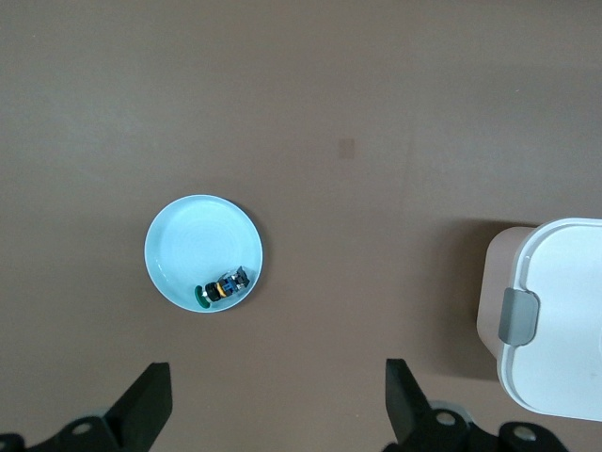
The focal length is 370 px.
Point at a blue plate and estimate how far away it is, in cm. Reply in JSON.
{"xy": [201, 237], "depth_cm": 57.6}
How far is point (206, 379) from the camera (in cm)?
60.6
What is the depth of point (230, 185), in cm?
56.6
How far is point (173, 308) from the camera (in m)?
0.594
